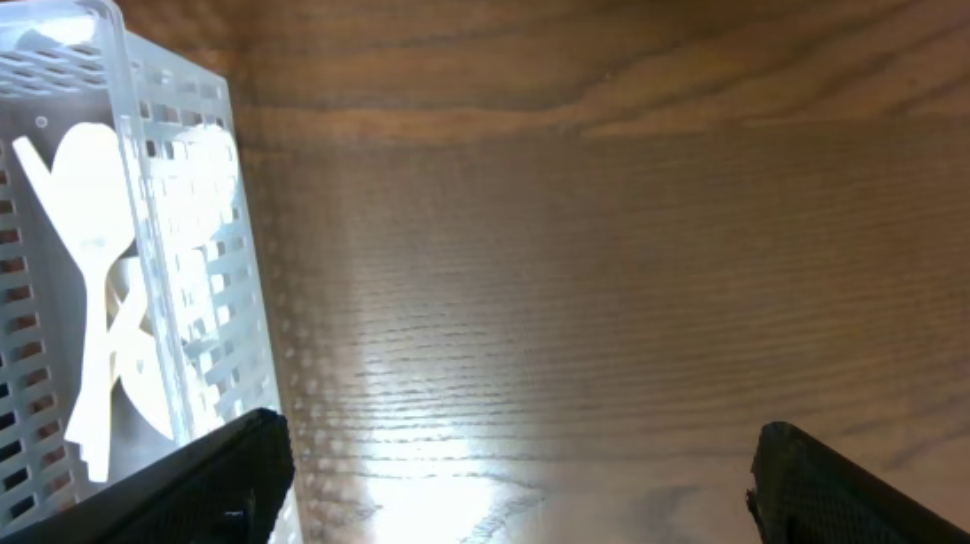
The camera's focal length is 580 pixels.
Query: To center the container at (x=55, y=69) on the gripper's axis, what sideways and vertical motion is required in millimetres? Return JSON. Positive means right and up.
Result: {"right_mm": -181, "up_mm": 43}
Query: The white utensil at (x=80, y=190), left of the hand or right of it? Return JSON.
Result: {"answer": "left"}
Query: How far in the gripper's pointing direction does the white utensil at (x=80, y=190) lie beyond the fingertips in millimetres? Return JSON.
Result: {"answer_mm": 169}
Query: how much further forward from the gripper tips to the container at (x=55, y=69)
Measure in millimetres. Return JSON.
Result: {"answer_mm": 158}
